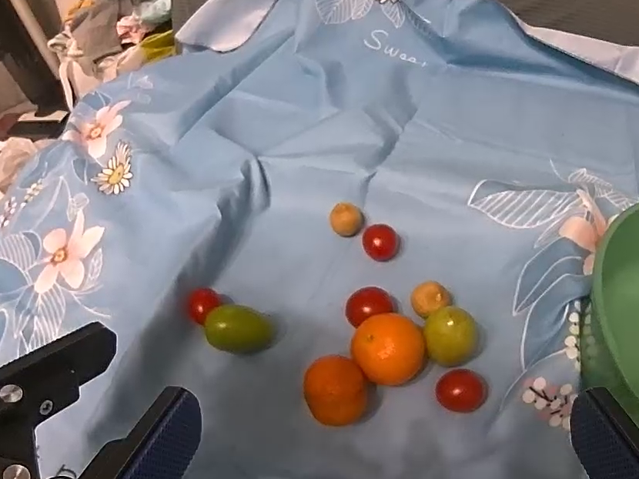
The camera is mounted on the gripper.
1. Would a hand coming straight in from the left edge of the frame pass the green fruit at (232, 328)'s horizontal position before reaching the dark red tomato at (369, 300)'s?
Yes.
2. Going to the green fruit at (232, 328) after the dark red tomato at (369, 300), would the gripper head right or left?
Left.
